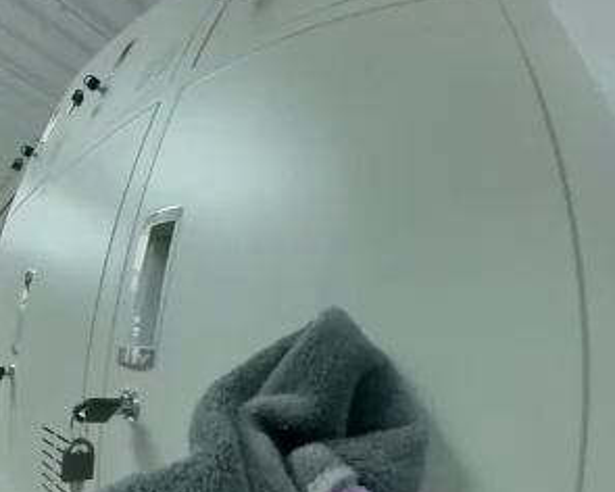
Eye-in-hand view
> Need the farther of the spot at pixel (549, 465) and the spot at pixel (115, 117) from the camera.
That would be the spot at pixel (115, 117).
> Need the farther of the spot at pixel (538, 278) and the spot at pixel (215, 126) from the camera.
That would be the spot at pixel (215, 126).
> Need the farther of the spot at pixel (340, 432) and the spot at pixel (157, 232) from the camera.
That would be the spot at pixel (157, 232).
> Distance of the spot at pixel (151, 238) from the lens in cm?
22 cm from the camera.
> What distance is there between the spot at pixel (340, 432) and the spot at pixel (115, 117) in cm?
Straight line: 44 cm.
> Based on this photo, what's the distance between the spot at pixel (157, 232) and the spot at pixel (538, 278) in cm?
They're about 22 cm apart.
